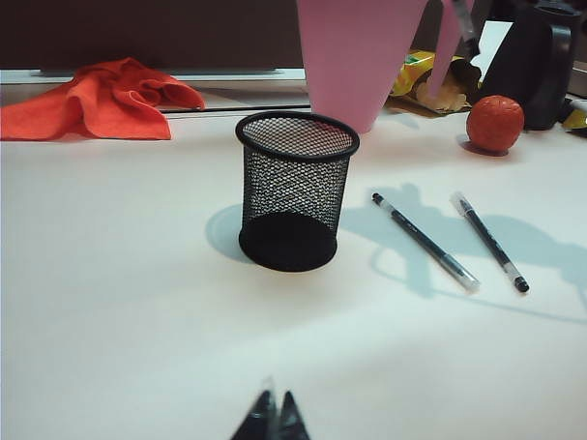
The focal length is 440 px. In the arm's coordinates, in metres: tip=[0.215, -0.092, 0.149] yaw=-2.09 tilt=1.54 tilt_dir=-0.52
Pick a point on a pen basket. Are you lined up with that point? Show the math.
Pen basket: pixel (291, 210)
Where the gripper would land if lowered vertically: below the picture
Offset right in the picture ≈ -0.009 m
Offset up in the picture ≈ 0.221 m
Picture right, in the arm's axes = (cos(yaw), sin(yaw)) = (cos(-2.09), sin(-2.09)) = (-0.496, -0.868)
Picture up, in the arm's axes = (-sin(yaw), cos(yaw)) = (0.868, -0.496)
Move = offset right · picture right + offset up · picture up = -0.009 · (-0.496, -0.868) + 0.221 · (0.868, -0.496) = (0.196, -0.102) m
Goal = tip + move = (0.215, -0.092) + (0.196, -0.102) = (0.411, -0.194) m
Distance to move = √(0.196² + (-0.102)²) = 0.221 m
Lined up (within 0.02 m)? 0.221 ≥ 0.02, so no
